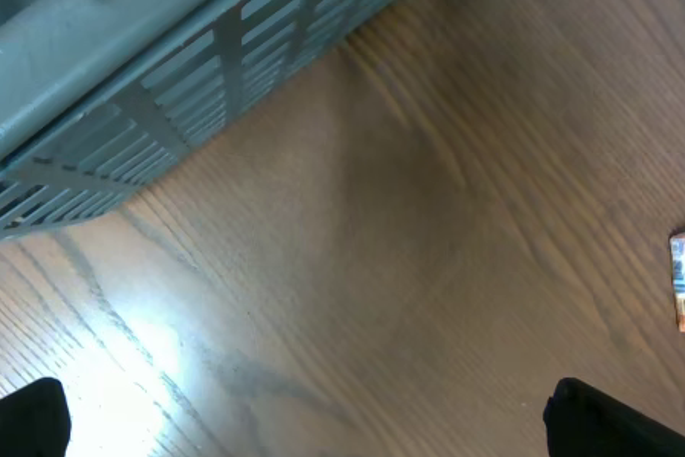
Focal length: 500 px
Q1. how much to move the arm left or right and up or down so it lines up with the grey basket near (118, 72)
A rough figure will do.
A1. Left by 2in / up by 2in.

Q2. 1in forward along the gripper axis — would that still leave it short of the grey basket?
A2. Yes.

